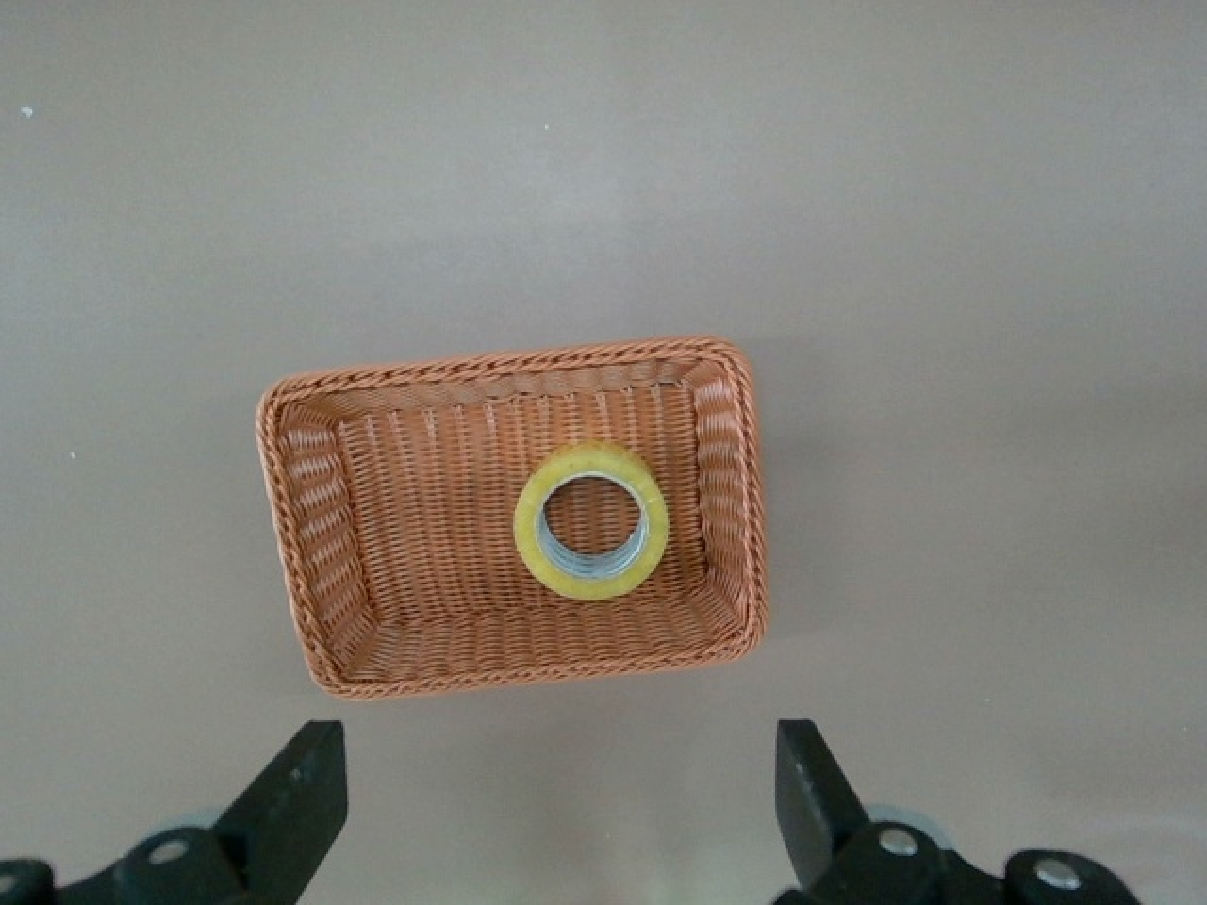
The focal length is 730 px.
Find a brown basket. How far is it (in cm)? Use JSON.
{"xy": [400, 466], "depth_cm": 56.3}
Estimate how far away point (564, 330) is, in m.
0.55
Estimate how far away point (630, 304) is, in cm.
55.2
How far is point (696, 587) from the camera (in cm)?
59.1
